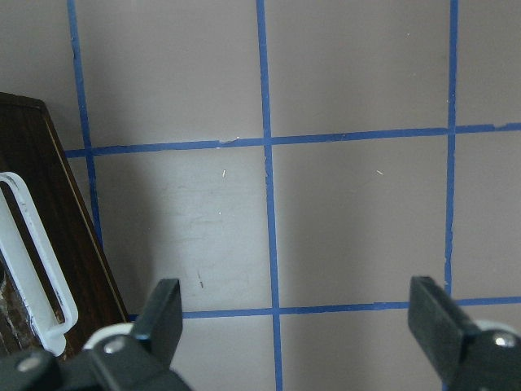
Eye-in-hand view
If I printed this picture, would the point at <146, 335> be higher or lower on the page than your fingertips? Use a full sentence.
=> The point at <146, 335> is lower in the picture.
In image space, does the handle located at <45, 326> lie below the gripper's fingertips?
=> Yes.
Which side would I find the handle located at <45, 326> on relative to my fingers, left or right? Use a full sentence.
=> Horizontally, the handle located at <45, 326> is offset from the gripper to the left.
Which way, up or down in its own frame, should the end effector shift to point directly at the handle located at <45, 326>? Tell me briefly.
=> The gripper should go down.
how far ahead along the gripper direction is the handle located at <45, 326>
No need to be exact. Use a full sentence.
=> Projected onto the approach axis, the distance from the fingertips to the handle located at <45, 326> comes to 18 centimetres.
